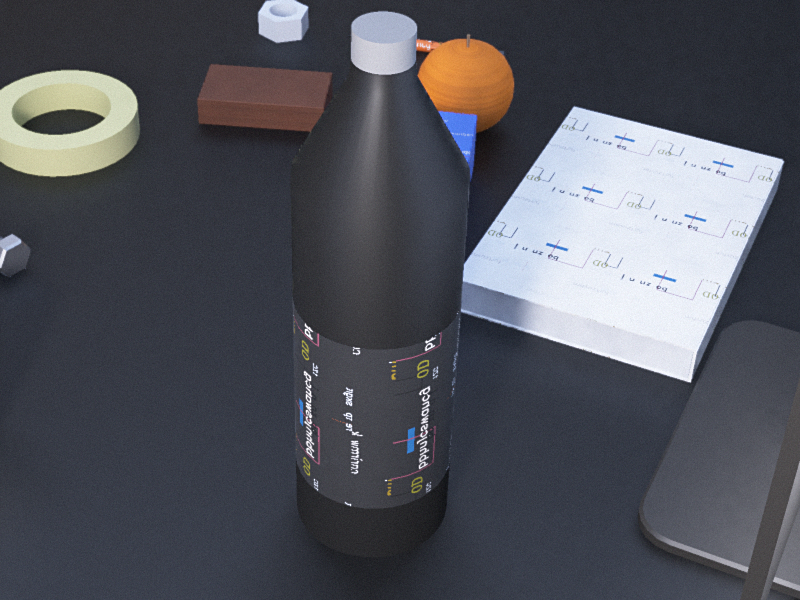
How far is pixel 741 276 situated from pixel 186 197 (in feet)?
1.340

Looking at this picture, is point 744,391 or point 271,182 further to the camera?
point 271,182

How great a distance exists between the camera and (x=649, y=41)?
1309 millimetres

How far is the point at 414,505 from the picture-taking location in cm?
81.9

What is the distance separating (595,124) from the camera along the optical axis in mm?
1148

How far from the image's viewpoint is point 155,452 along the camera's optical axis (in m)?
0.895

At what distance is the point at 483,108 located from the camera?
114.2 cm

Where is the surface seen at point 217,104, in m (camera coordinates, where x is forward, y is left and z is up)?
(1.169, 0.144, 0.154)

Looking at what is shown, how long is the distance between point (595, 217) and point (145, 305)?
0.321 m

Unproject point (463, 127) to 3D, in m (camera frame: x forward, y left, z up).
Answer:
(1.102, -0.047, 0.128)

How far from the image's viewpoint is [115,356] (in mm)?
962

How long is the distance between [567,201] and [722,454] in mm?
249

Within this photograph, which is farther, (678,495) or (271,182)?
(271,182)

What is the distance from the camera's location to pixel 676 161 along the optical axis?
111.1 cm

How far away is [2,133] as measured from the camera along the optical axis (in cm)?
111.9

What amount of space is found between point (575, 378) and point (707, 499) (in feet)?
0.434
